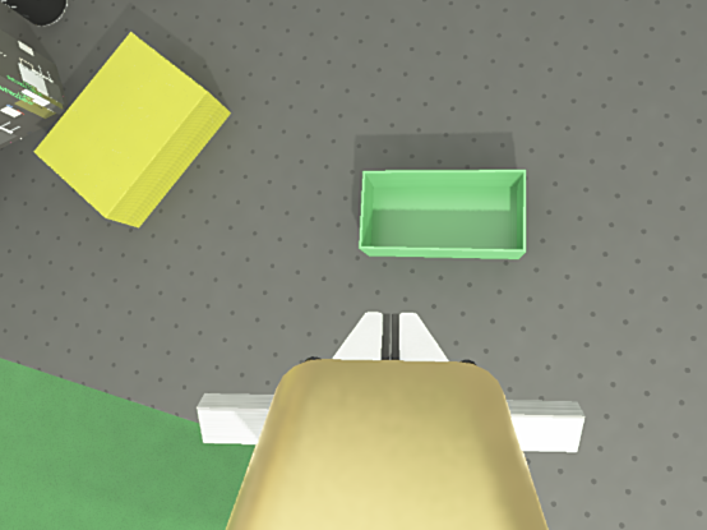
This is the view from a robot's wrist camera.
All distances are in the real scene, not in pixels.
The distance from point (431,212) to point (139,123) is 28.2 cm.
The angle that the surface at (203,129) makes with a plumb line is 0°.
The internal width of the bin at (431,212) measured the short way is 6.3 cm.
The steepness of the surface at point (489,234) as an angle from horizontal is 0°.
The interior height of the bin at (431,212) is 4.2 cm.
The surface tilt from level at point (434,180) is 89°.
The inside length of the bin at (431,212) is 12.9 cm.
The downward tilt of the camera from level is 76°.
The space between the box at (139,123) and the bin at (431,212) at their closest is 16.6 cm.
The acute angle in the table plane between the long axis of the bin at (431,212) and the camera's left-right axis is 3°.
